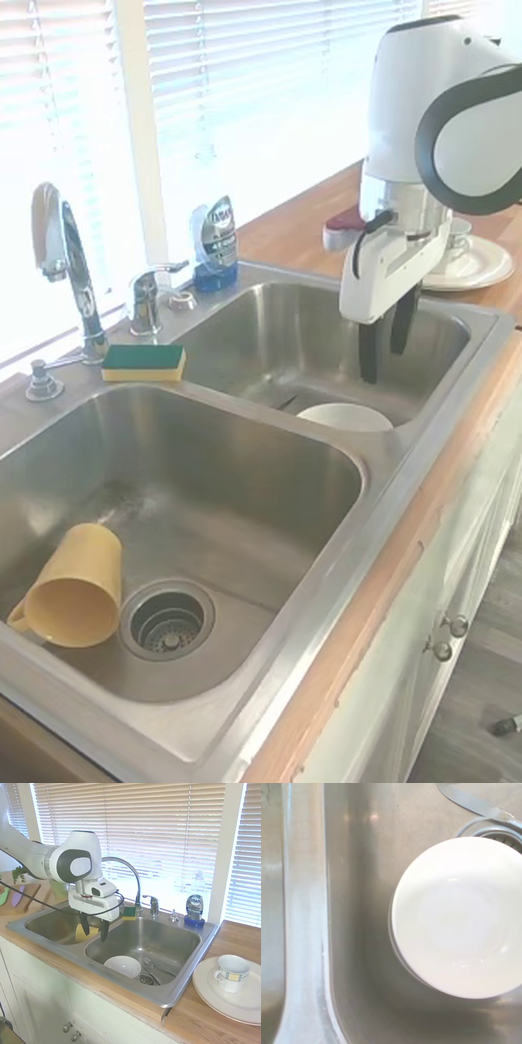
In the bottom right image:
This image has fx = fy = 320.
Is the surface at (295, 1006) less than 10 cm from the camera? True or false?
false

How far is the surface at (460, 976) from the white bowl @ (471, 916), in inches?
I'd say 2.4 in.

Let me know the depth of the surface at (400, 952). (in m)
0.304 m, roughly.

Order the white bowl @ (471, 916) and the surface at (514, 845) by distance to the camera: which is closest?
The white bowl @ (471, 916) is closer to the camera.

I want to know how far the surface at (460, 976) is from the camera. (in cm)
The camera is 31.0 cm from the surface at (460, 976).

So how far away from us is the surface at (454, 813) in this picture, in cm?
It's 40.5 cm away.

